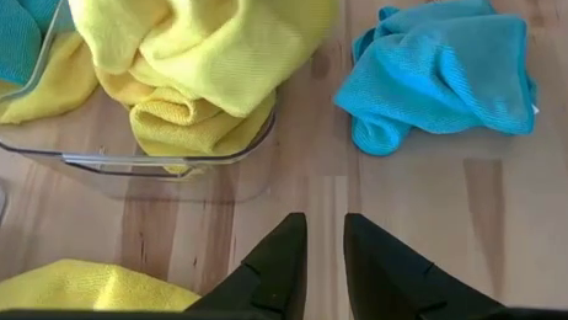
[request] Say the depth of the yellow towel at (205, 38). Use inches.
[reply] 9.8
[request] For this image, is the camera closer to the point at (540, 74) or not, when compared with the point at (457, 211)?
[reply] No.
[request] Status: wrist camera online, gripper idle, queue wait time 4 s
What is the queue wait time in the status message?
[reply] 4 s
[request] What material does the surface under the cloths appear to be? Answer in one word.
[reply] Wood
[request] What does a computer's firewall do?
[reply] Filters network traffic
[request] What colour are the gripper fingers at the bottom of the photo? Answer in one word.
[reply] Black
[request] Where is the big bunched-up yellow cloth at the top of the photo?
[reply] It is in a clear container.
